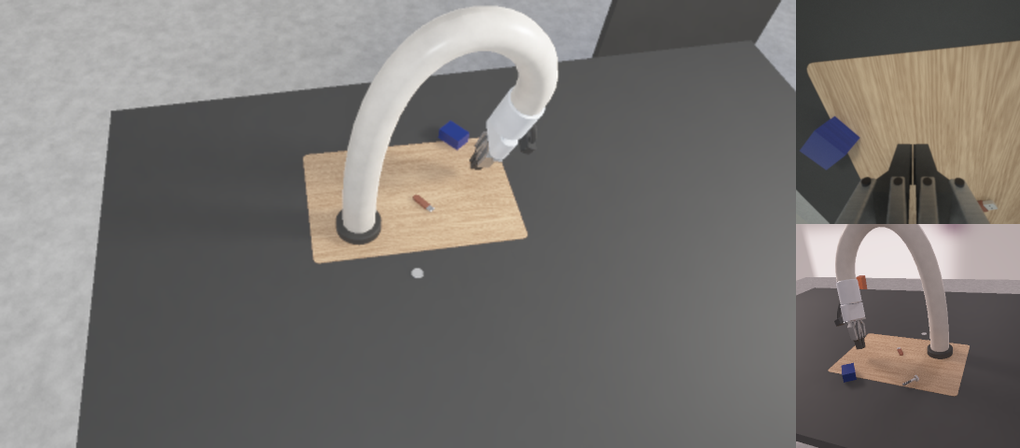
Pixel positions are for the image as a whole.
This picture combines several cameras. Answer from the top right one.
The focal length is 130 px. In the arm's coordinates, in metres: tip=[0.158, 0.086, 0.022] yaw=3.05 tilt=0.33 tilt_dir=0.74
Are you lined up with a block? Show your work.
Block: pixel (830, 143)
Where the gripper would land: (920, 129)
Gap right in the picture ≈ -0.087 m
Gap up in the picture ≈ -0.012 m
Picture right, in the arm's axes = (cos(yaw), sin(yaw)) = (cos(3.05), sin(3.05)) = (-0.996, 0.091)
Picture up, in the arm's axes = (-sin(yaw), cos(yaw)) = (-0.091, -0.996)
Move = gap right * picture right + gap up * picture up = -0.087 * (-0.996, 0.091) + (-0.012) * (-0.091, -0.996) = (0.088, 0.004) m
Target = tip + move = (0.158, 0.086) + (0.088, 0.004) = (0.246, 0.090) m
Distance to move = sqrt(0.088^2 + 0.004^2) = 0.088 m
Lined up (within 0.02 m)? 0.088 >= 0.02, so no
